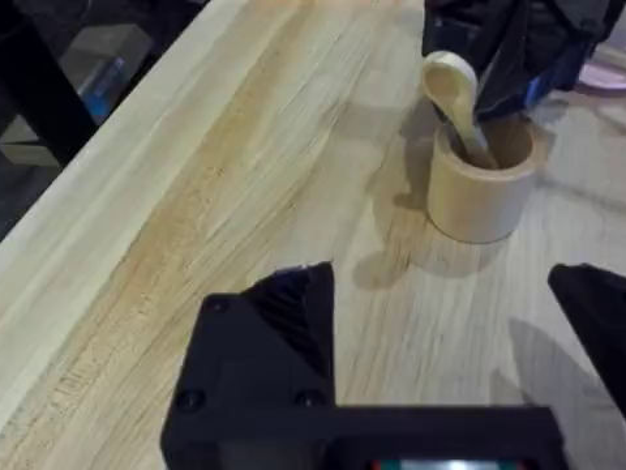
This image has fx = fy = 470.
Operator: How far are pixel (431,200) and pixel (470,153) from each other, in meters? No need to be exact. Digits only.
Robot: 0.04
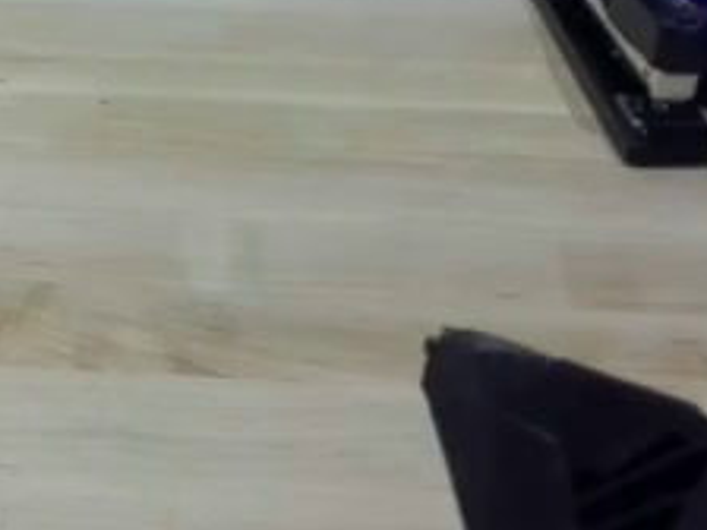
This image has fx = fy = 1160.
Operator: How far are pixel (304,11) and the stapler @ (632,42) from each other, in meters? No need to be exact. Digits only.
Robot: 0.17
